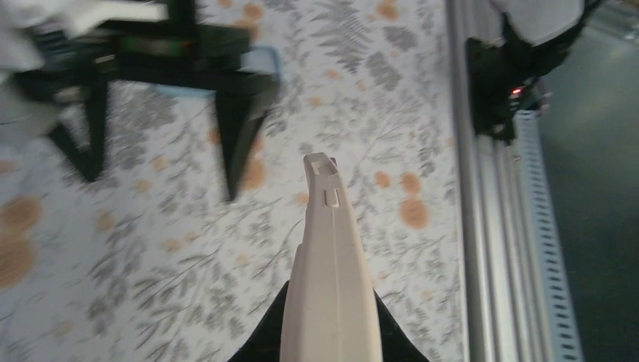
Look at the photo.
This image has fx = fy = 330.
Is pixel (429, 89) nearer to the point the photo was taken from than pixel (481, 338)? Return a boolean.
false

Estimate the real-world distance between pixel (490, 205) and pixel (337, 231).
41.5 centimetres

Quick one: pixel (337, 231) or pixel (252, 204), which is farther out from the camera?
pixel (252, 204)

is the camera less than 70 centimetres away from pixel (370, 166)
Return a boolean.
true

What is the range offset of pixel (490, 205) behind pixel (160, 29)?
29.0 centimetres

